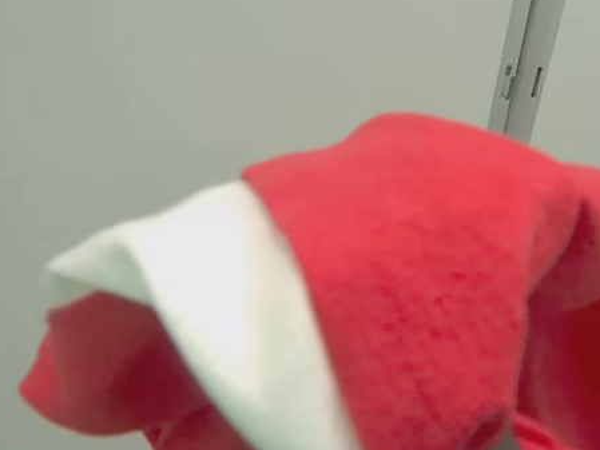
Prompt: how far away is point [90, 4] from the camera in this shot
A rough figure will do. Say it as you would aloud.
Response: nineteen inches

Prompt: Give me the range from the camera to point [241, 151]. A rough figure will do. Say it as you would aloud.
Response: twenty-three inches

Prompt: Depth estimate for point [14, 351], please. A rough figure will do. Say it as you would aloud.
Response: twenty-two inches

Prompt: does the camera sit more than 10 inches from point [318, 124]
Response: yes

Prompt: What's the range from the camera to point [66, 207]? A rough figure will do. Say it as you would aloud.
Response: twenty-one inches

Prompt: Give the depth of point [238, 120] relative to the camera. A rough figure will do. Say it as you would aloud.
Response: twenty-three inches

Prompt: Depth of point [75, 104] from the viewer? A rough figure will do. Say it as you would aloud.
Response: twenty inches

